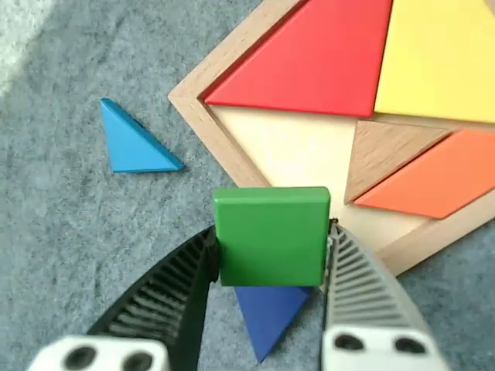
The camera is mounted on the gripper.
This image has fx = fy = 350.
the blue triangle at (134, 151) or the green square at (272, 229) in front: The green square
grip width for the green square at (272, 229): 3.7 cm
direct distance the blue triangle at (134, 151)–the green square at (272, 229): 8.1 cm
